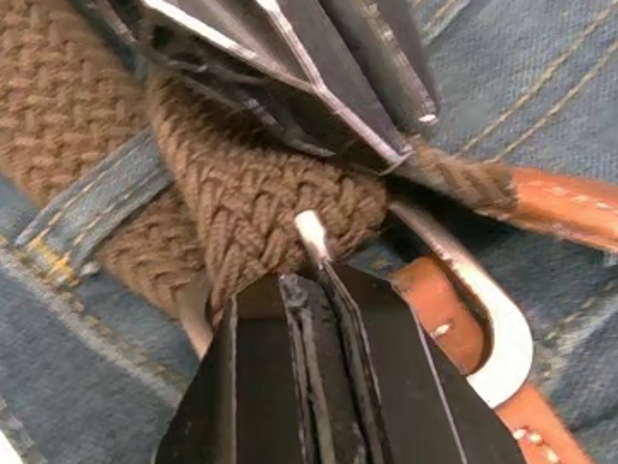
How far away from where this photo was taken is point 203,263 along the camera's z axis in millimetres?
108

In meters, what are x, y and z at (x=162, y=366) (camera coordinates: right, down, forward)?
(-0.024, 0.022, 0.109)

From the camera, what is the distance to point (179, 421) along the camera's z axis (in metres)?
0.07

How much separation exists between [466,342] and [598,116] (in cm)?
4.9

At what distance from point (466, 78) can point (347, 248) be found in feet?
0.14

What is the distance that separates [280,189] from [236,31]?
2.4 centimetres

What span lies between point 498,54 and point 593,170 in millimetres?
28

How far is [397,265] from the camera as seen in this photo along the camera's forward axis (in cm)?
10.5

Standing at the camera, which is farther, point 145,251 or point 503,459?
point 145,251

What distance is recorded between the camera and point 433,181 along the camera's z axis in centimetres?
10.1

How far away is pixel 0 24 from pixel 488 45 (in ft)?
0.30

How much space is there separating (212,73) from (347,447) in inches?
2.19

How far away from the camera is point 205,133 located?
107 millimetres

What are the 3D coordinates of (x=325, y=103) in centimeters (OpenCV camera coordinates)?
(0.2, -1.7, 9.1)

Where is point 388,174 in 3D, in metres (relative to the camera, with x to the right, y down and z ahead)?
(0.012, -0.009, 0.103)

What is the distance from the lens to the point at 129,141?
0.380ft

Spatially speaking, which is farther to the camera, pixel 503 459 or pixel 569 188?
pixel 569 188

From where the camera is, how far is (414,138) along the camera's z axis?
0.10 metres

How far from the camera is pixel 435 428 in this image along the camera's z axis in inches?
2.47

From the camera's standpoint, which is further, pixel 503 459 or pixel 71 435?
pixel 71 435

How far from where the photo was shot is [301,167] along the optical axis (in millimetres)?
101
